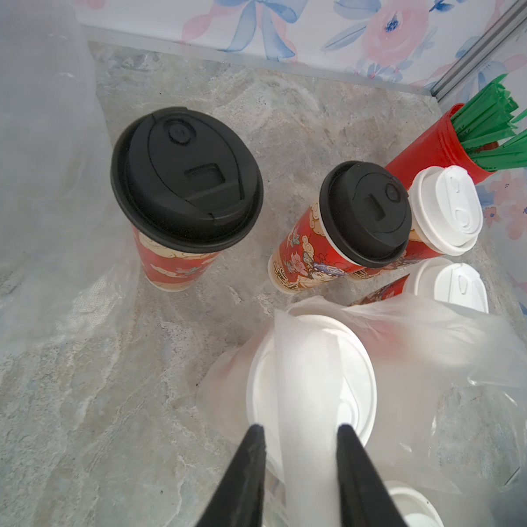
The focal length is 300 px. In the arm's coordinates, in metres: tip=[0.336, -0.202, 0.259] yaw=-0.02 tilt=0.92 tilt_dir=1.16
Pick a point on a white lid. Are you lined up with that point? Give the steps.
White lid: pixel (357, 407)
Spot straight below the gripper: (198, 402)
Offset right in the image ≈ 0.068 m
Offset up in the image ≈ 0.002 m
Image right, in the arm's axes = (cos(yaw), sin(yaw)) = (cos(-0.02), sin(-0.02)) = (1.000, -0.020)
Image up, in the arm's axes = (-sin(yaw), cos(yaw)) = (0.020, 1.000)
Move = offset right × image right + offset up × image up = 0.068 × (1.000, -0.020) + 0.002 × (0.020, 1.000) = (0.068, 0.001) m
Target = tip + move = (0.336, -0.202) + (0.068, 0.001) = (0.404, -0.201) m
Length of the move = √(0.068² + 0.001²) = 0.068 m
Lined up (within 0.02 m)? 0.068 ≥ 0.02, so no
